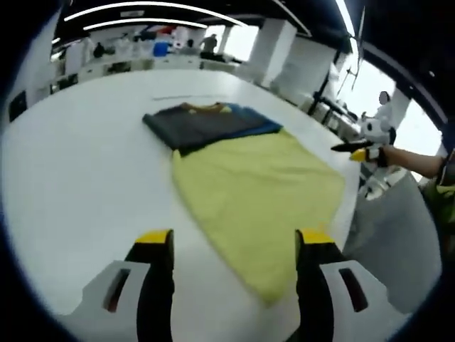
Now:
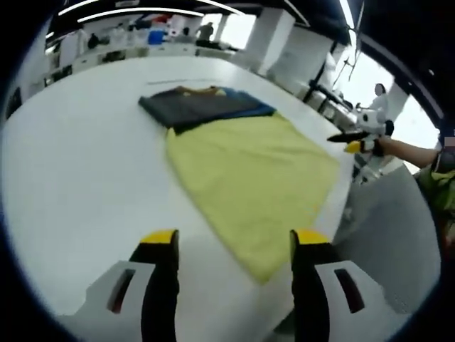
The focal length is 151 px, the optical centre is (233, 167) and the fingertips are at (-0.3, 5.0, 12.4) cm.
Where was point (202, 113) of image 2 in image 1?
[208, 133]
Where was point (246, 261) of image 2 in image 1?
[252, 285]
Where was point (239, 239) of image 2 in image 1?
[245, 263]
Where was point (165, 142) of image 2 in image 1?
[170, 165]
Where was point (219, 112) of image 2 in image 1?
[224, 132]
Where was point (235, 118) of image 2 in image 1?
[241, 137]
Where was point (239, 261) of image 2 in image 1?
[245, 285]
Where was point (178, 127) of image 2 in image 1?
[183, 148]
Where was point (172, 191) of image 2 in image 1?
[176, 214]
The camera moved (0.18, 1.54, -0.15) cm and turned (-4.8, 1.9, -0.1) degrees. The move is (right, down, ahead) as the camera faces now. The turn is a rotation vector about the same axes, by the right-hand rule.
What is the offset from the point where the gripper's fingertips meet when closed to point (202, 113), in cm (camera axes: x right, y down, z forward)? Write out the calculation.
Same point in image 1: (208, 133)
Lens distortion: small
With the camera's turn undone = (208, 133) rotated by (4.8, -1.9, 0.1) degrees = (202, 119)
Parallax in y = 119 − 113 = 6 px, too small to triangulate
Estimated depth ≈ 27.9 cm
Right of the camera ≈ -6.0 cm
Down from the camera ≈ -10.4 cm
Offset = (right, down, depth) − fingertips = (-6.0, -10.4, 27.9) − (-0.3, 5.0, 12.4) = (-5.7, -15.4, 15.5) cm
Would closing now pinch that exact spot? no
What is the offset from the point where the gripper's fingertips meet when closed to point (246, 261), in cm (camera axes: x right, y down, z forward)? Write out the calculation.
Same point in image 1: (252, 285)
Lens distortion: too large to triangulate
Estimated depth ≈ 13.5 cm
Right of the camera ≈ 1.3 cm
Down from the camera ≈ 9.7 cm
Offset = (right, down, depth) − fingertips = (1.3, 9.7, 13.5) − (-0.3, 5.0, 12.4) = (1.6, 4.7, 1.1) cm
Would closing now pinch that exact spot? no
